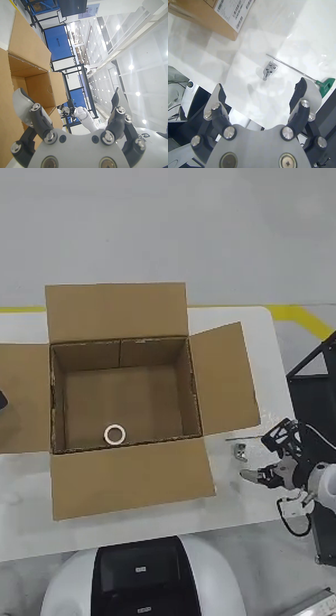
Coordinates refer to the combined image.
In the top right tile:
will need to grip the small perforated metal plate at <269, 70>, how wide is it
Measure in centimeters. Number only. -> 2.4
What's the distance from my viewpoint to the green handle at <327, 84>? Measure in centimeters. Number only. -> 18.3
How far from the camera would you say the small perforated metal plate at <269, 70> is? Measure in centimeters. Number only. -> 20.7
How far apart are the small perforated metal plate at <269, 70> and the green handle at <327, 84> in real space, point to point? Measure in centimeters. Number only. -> 15.1
